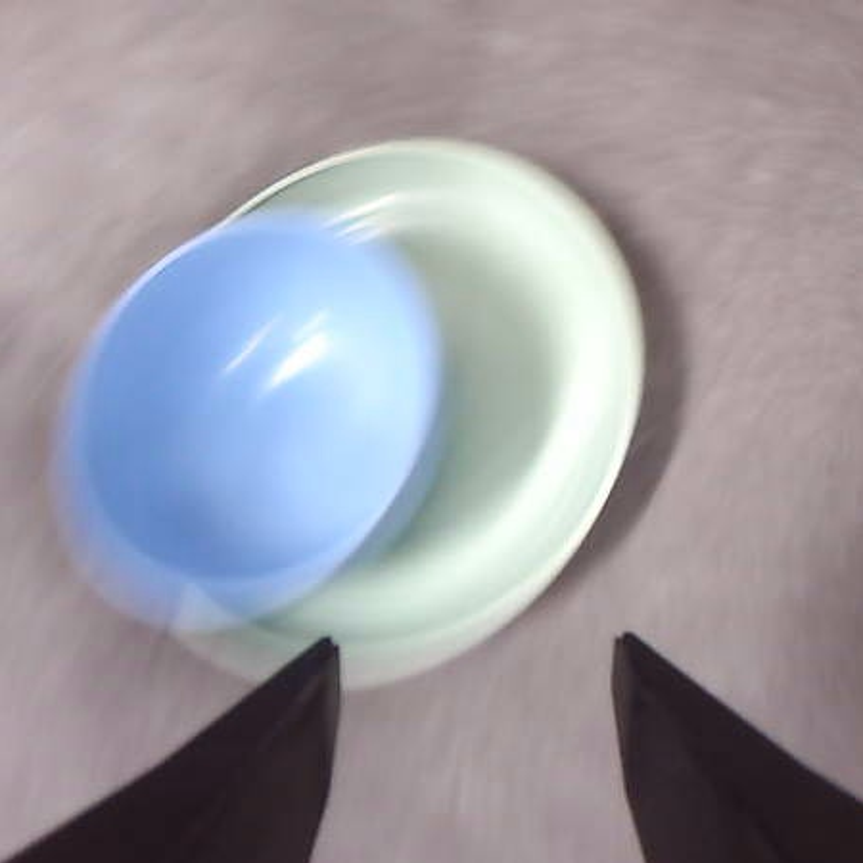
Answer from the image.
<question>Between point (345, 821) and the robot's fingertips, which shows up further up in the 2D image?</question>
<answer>The robot's fingertips</answer>
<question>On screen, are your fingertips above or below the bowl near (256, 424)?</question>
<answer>Below</answer>
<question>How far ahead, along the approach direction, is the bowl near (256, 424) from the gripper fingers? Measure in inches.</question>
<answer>~8.4 inches</answer>
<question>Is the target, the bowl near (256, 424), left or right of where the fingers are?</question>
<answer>Left</answer>
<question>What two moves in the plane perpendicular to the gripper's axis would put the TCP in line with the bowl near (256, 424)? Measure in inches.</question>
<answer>3.3 inches left; 1.5 inches down</answer>
